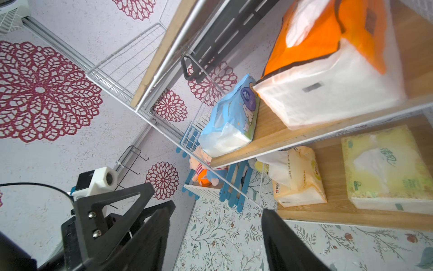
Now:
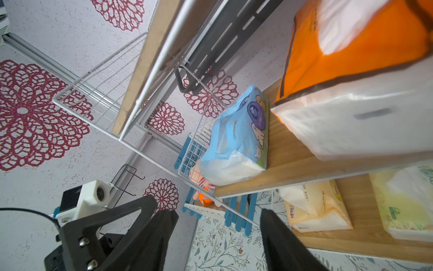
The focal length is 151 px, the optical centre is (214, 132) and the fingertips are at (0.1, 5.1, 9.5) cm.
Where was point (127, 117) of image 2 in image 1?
[145, 91]
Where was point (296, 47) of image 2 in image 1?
[277, 42]
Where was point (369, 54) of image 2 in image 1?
[311, 48]
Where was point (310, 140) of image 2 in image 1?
[281, 112]
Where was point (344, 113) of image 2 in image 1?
[297, 88]
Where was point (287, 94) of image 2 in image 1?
[264, 75]
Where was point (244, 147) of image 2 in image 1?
[235, 120]
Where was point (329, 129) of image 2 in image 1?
[291, 102]
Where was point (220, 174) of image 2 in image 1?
[216, 144]
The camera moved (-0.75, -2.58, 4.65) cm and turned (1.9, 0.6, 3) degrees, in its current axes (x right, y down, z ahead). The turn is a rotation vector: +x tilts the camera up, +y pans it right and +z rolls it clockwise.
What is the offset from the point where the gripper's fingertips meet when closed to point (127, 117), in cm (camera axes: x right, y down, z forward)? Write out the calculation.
Same point in image 1: (145, 91)
Lens distortion: small, but non-square pixels can throw off triangulation
Estimated depth ~ 15.6 cm
Right of the camera = (x - centre x) * depth / focal length = (127 - 214) * 15.6 / 151 = -9.0 cm
Down from the camera = (y - centre y) * depth / focal length = (117 - 132) * 15.6 / 151 = -1.5 cm
Offset = (right, down, depth) - fingertips = (-9.0, -1.5, 15.6) - (0.1, 5.1, 9.5) = (-9.1, -6.6, 6.1) cm
Between the fingers? no
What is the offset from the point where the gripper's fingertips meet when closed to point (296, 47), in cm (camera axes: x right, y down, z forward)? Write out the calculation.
Same point in image 1: (277, 42)
Lens distortion: small
Without the rotation = (277, 42) rotated by (-1.9, -0.6, -3) degrees = (269, 46)
Parallax in x = 269 - 296 = -27 px
Pixels from centre = 269 - 214 = 55 px
Depth = (focal length * move right - pixels from centre * move ahead) / parallax = (151 * (-0.75) - 55 * 4.65) / (-27) = (-113.25 - 255.75) / (-27) = -369 / (-27) = 13.7 cm
Right of the camera ~ 7.5 cm
Down from the camera ~ -7.2 cm
Offset = (right, down, depth) - fingertips = (7.5, -7.2, 13.7) - (0.1, 5.1, 9.5) = (7.4, -12.3, 4.2) cm
Between the fingers? no
